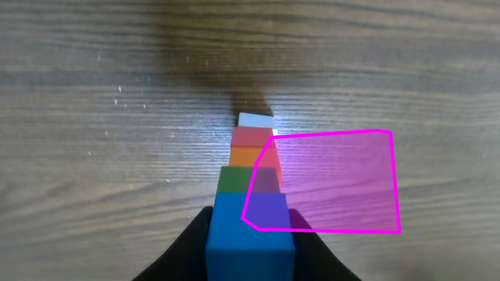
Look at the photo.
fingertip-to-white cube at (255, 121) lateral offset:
Right by 0.1 inches.
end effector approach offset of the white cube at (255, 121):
3.9 inches.
